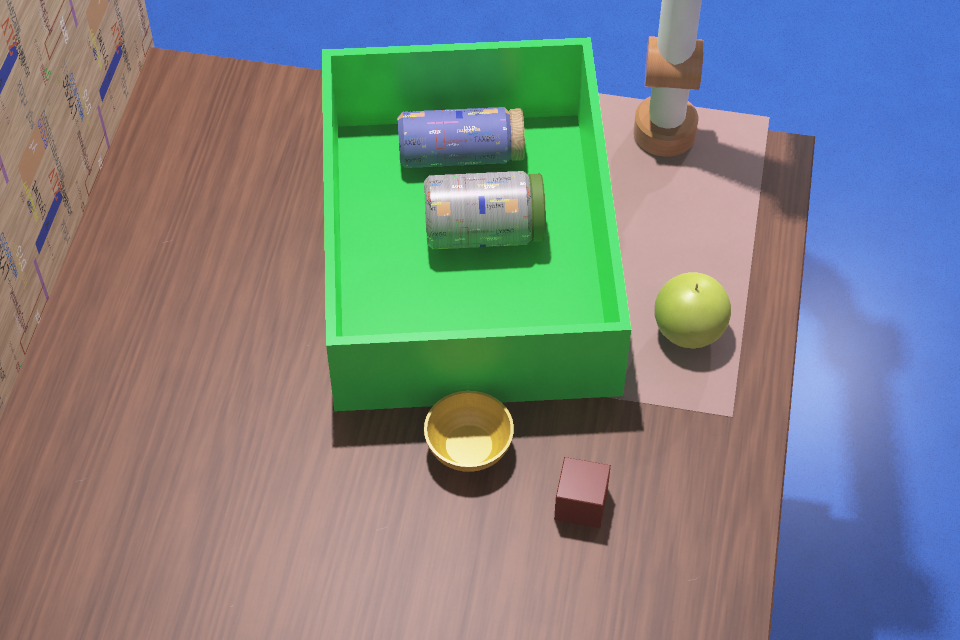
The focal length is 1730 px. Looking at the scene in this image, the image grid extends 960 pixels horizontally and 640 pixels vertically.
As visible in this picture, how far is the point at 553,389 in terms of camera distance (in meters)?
1.78

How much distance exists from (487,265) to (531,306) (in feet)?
0.24

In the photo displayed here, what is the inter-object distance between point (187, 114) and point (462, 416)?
535 millimetres

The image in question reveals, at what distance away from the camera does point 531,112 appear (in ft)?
6.60

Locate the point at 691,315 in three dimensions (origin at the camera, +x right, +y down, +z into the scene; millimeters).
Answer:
(218, -5, 1778)

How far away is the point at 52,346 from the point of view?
1835 millimetres

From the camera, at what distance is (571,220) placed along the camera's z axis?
193.0 centimetres

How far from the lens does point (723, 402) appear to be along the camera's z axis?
5.885 ft

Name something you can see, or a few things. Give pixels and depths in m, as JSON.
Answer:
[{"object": "bowl", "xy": [468, 430], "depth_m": 1.770}]

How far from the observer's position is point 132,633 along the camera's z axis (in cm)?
164.3

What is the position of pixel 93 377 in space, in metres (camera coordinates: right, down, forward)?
(-0.405, 0.060, 1.812)

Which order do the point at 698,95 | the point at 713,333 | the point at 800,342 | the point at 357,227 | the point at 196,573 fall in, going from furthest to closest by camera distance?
1. the point at 698,95
2. the point at 800,342
3. the point at 357,227
4. the point at 713,333
5. the point at 196,573

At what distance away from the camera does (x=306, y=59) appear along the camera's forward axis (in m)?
3.09

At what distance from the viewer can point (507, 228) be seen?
6.085ft

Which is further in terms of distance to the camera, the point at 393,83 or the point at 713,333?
the point at 393,83

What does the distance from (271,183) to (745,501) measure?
2.133ft

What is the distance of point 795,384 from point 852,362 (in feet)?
0.34

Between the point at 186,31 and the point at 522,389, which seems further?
the point at 186,31
